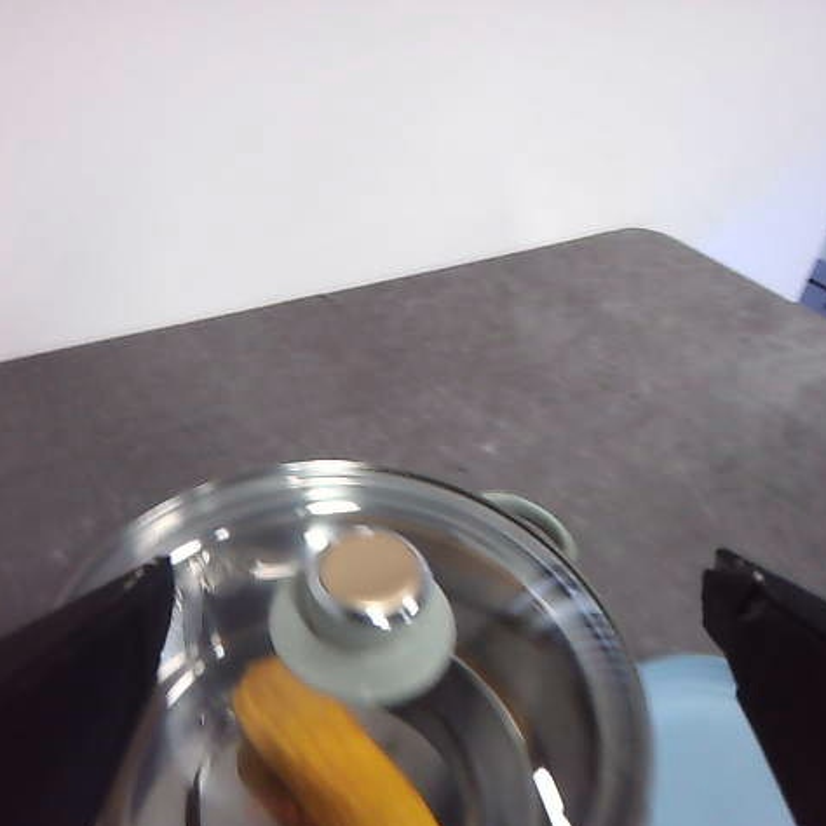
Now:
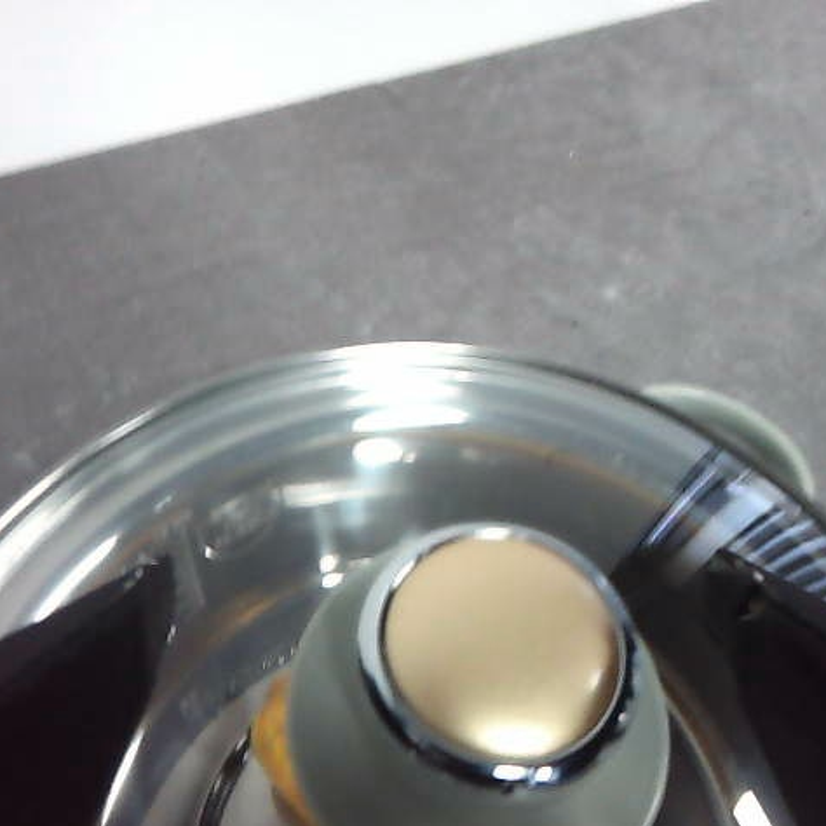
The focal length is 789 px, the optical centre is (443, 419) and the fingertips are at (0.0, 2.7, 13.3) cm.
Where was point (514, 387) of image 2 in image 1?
[401, 490]
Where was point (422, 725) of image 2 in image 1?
[337, 604]
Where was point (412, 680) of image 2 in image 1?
[333, 588]
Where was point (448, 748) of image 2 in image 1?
[348, 611]
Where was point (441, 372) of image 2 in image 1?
[357, 480]
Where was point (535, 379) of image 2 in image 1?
[414, 485]
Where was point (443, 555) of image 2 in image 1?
[347, 543]
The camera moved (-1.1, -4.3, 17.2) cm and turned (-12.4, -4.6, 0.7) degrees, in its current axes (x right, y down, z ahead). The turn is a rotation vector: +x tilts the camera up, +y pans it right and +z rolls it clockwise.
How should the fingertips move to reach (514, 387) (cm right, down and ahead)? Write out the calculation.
In image 1: (401, 490)
Lens distortion: small
Corrected for the turn = (401, 490) rotated by (12.4, 4.6, -0.7) degrees = (464, 319)
Shift in y = 319 - 387 = -68 px
Pixels from centre = 319 - 419 = -100 px
Depth = (focal length · move down - pixels from centre · move ahead) / shift = (789 · (-4.3) - (-100) · 17.2) / (-68) = (-3392.7 - (-1720)) / (-68) = -1672.7 / (-68) = 24.6 cm
Right of the camera = (x - centre x) · depth / focal length = (514 - 443) · 24.6 / 789 = 2.2 cm
Down from the camera = (y - centre y) · depth / focal length = (387 - 419) · 24.6 / 789 = -1.0 cm
From the fingertips = (right, down, depth) - fingertips = (2.2, -1.0, 24.6) - (0.0, 2.7, 13.3) = (2.2, -3.7, 11.3) cm
Is that point where the fingertips would close? no
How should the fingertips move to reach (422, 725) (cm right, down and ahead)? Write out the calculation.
In image 1: (337, 604)
Lens distortion: small
Corrected for the turn = (337, 604) rotated by (12.4, 4.6, -0.7) degrees = (404, 430)
Shift in y = 430 - 725 = -295 px
Pixels from centre = 430 - 419 = 11 px
Depth = (focal length · move down - pixels from centre · move ahead) / shift = (789 · (-4.3) - 11 · 17.2) / (-295) = (-3392.7 - 189.2) / (-295) = -3581.9 / (-295) = 12.1 cm
Right of the camera = (x - centre x) · depth / focal length = (422 - 443) · 12.1 / 789 = -0.3 cm
Down from the camera = (y - centre y) · depth / focal length = (725 - 419) · 12.1 / 789 = 4.7 cm
From the fingertips = (right, down, depth) - fingertips = (-0.3, 4.7, 12.1) - (0.0, 2.7, 13.3) = (-0.3, 2.0, -1.2) cm
Is that point where the fingertips would close? maybe
